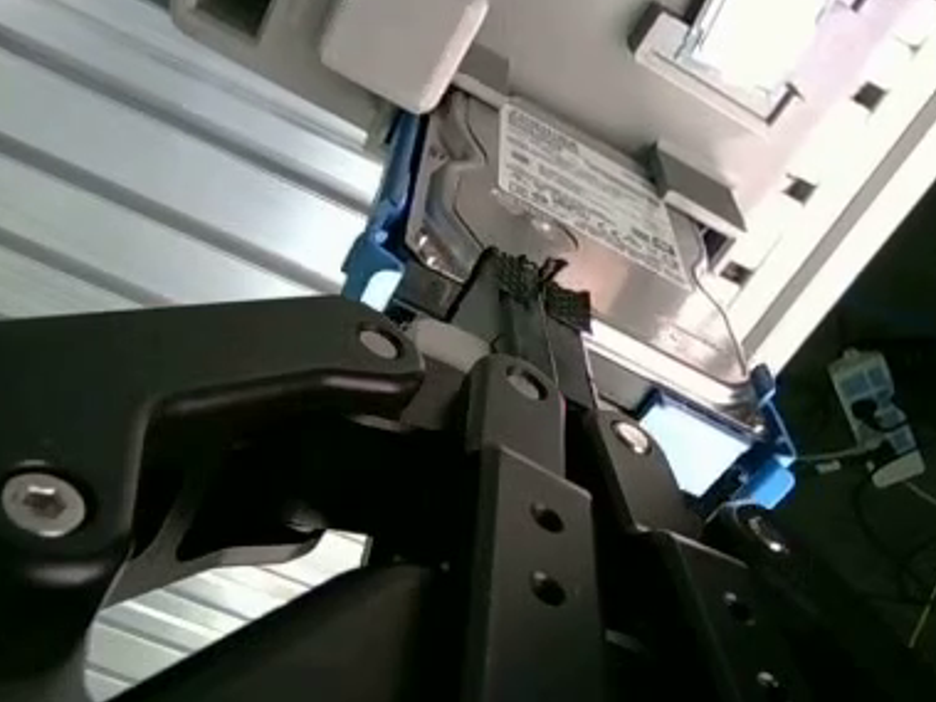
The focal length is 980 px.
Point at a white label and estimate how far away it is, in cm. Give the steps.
Pixel: (561, 179)
Edges: (502, 146), (675, 240)
Apparent size = sqrt((675 - 502)^2 + (240 - 146)^2) = 197 px
Real size ≈ 6.0 cm
Distance from the camera = focal length * real size / apparent size = 980 * 6.0 / 197 = 29.8 cm
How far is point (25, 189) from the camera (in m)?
0.373
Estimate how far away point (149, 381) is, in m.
0.088
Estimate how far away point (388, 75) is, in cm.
19.9
